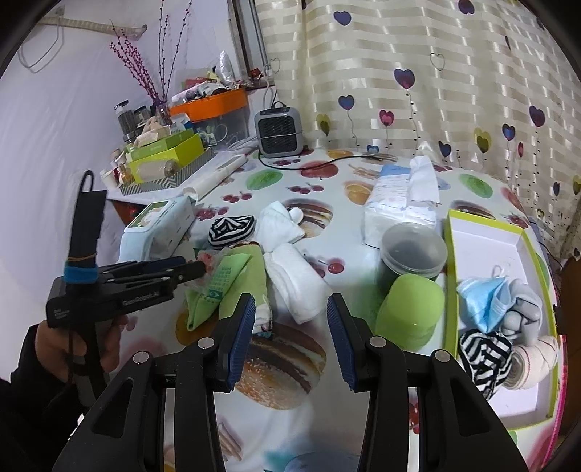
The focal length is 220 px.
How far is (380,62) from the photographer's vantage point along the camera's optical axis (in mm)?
429

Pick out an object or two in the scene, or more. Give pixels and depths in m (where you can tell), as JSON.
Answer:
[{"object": "green cloth", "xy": [239, 279], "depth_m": 0.233}, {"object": "dark lidded tub", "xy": [412, 254], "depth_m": 0.183}, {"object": "blue mask", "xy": [485, 297]}, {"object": "small heater", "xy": [277, 132], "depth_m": 0.520}, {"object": "green-rimmed tray", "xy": [487, 239]}, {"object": "green lid", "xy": [410, 312], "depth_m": 0.142}]

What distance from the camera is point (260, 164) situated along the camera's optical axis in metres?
0.561

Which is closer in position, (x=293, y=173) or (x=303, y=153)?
(x=293, y=173)

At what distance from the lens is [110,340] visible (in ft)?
0.468

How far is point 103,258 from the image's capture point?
2.886 ft

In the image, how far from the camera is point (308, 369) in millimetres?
179

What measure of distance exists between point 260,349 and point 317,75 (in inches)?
26.94

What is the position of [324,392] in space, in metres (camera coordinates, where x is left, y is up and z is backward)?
(-0.031, -0.128, -0.160)

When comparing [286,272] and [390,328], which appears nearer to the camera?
[390,328]

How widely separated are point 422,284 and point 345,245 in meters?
0.140

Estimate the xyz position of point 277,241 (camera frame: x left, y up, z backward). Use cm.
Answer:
(1.5, 0.3, -28.4)

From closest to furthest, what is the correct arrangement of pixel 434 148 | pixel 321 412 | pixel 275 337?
pixel 321 412, pixel 275 337, pixel 434 148

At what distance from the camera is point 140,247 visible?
0.923 ft

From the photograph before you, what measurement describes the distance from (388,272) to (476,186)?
0.378 meters

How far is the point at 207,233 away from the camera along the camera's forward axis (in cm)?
36.2

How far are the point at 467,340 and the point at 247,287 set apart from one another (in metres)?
0.223

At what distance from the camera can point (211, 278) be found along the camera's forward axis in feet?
0.781
